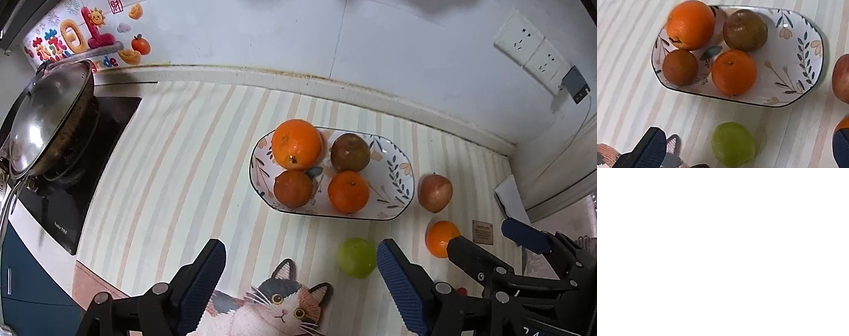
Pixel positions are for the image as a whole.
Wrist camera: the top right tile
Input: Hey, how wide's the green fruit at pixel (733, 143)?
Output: 5.5 centimetres.
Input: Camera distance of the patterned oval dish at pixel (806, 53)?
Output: 33.5 centimetres.
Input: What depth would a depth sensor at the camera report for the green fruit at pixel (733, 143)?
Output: 26.9 centimetres.
